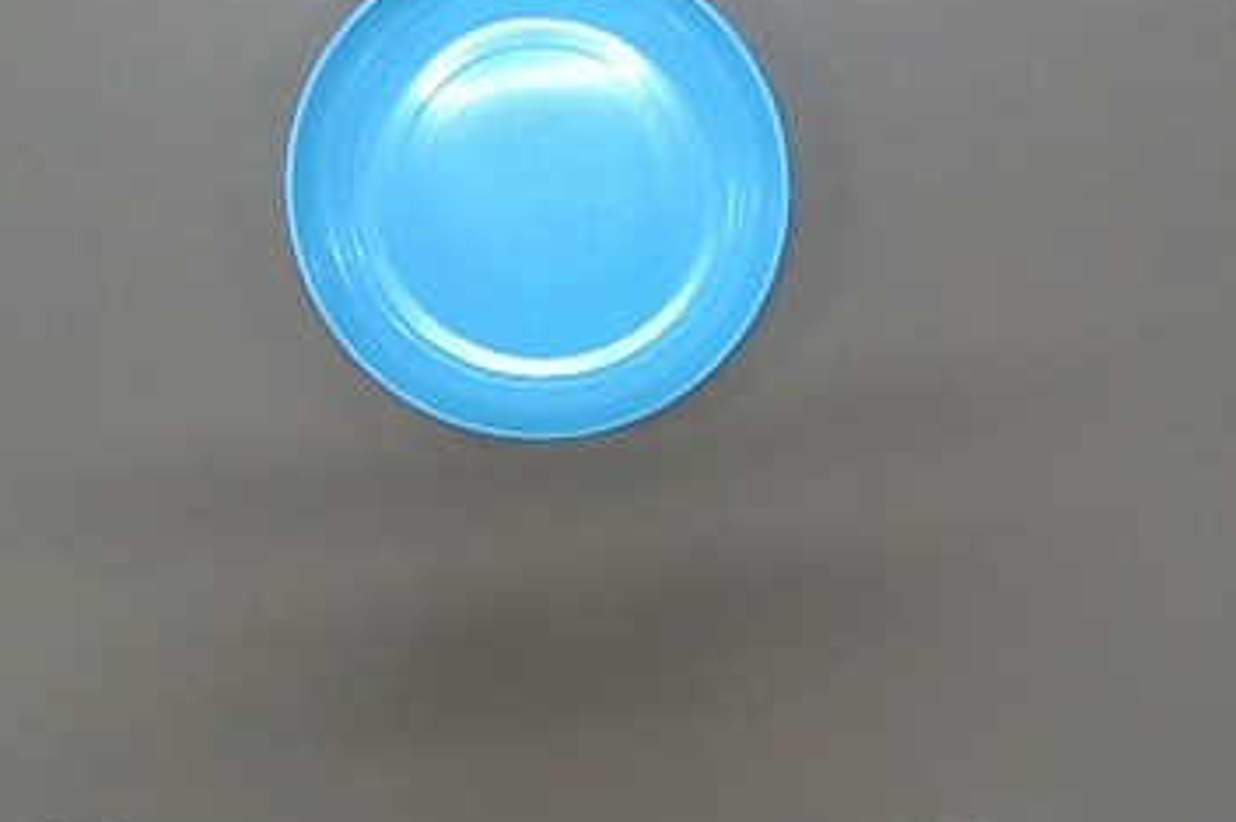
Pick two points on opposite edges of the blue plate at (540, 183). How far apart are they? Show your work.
Physical size ≈ 19.7 cm
Edge pixels: (288, 188), (789, 188)
Size in pixels = 789 - 288 = 501 px
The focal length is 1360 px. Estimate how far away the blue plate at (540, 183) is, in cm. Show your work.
Depth = focal length · physical size / size in pixels = 1360 · 19.7 / 501 = 53.5 cm
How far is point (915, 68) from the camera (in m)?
0.55
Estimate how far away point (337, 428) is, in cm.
56.9
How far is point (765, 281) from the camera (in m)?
0.55
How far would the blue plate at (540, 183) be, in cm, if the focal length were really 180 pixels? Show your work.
Depth = focal length · physical size / size in pixels = 180 · 19.7 / 501 = 7.1 cm
